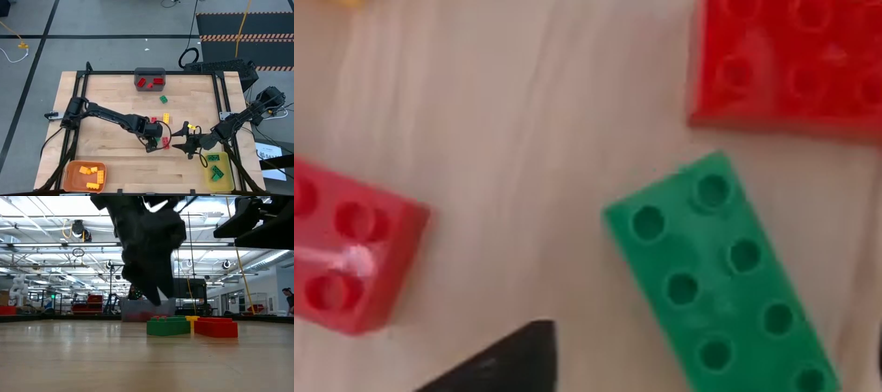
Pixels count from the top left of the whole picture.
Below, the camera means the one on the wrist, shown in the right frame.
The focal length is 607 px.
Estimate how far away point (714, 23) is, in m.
0.137
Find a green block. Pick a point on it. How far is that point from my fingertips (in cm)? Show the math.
Where the fingertips would meet: pixel (717, 350), depth ≈ 11.0 cm
Green block: pixel (724, 299), depth ≈ 13.7 cm
Ahead = object depth - fingertip depth = 13.7 - 11.0 = 2.7 cm
Right of the fingertips ≈ 0.4 cm
Down from the fingertips ≈ -0.7 cm
Distance = √(ahead² + right² + down²) = √(2.7² + 0.4² + (-0.7)²) = 2.8 cm
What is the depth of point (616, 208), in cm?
13.7
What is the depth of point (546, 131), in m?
0.151
